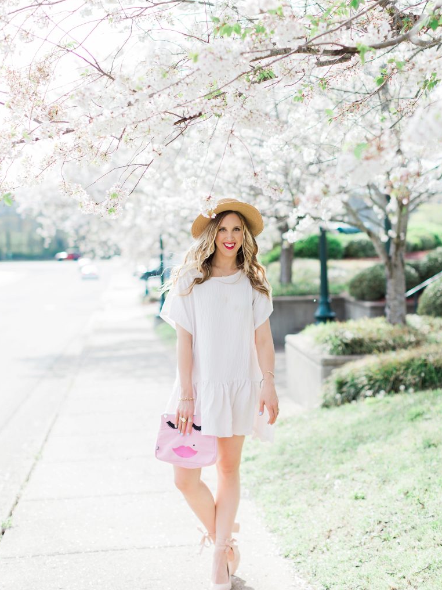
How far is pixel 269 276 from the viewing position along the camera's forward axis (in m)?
18.6

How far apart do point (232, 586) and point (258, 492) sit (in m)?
1.51

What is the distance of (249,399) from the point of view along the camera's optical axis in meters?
3.43

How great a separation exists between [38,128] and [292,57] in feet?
3.96

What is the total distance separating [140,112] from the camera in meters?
2.75

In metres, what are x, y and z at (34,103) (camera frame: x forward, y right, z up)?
(3.11, -0.85, 0.88)

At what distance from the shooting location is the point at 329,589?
11.1 feet

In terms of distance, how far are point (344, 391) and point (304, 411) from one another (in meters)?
0.58

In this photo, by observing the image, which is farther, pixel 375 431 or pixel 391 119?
pixel 375 431

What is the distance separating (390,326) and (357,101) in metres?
5.53

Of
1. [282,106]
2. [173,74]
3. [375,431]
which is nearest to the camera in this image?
[173,74]

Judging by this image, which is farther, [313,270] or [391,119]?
[313,270]

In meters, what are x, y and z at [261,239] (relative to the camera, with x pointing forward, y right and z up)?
(16.62, 0.99, 1.36)

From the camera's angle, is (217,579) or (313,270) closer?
(217,579)

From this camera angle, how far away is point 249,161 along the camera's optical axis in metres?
8.68

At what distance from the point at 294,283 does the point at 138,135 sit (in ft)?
45.0

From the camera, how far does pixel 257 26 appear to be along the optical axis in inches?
99.4

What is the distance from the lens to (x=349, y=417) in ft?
20.6

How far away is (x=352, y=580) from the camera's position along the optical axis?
3.38m

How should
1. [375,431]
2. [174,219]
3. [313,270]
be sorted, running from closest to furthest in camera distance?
[375,431], [174,219], [313,270]

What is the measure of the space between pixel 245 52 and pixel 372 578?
254 cm

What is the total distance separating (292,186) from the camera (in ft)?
30.6

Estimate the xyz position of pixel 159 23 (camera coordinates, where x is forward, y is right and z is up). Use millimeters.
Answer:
(3410, -310, 1361)
